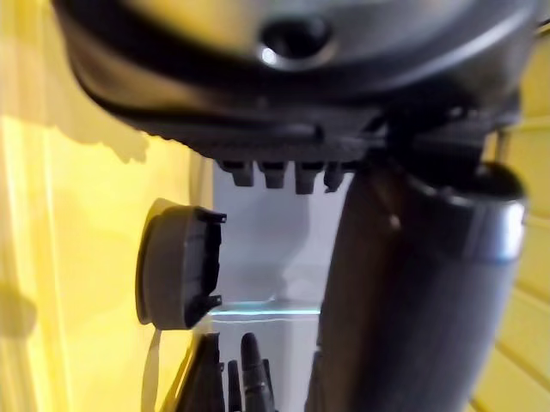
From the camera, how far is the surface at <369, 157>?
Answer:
~61 millimeters
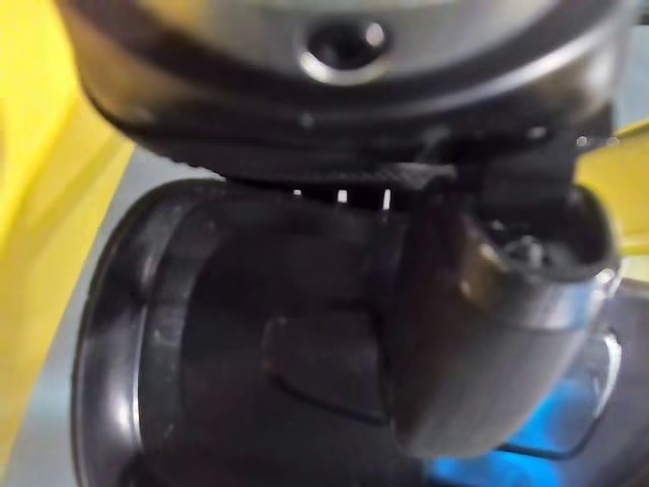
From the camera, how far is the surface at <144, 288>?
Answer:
~139 millimeters
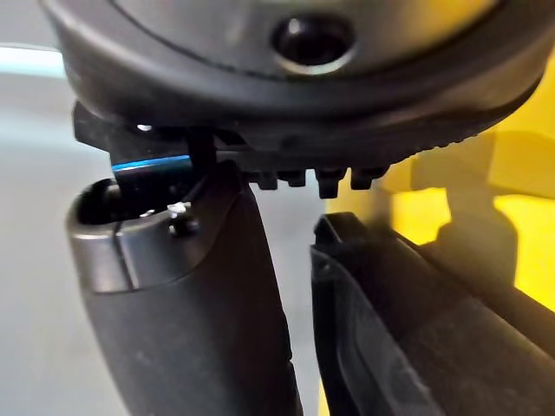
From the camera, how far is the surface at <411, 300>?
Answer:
~78 millimeters
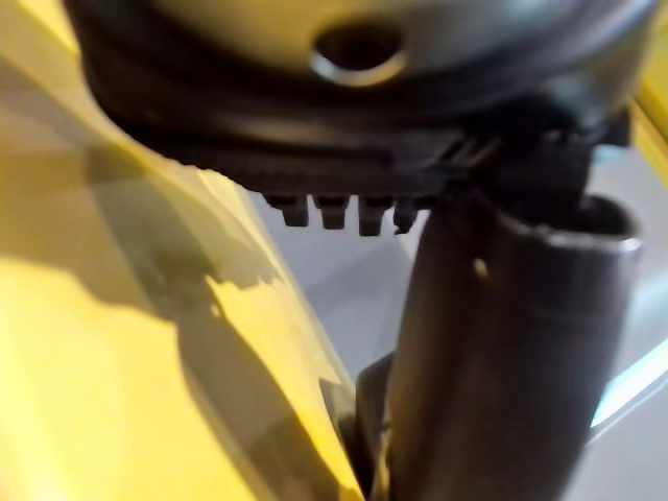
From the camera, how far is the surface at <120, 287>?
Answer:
~69 millimeters
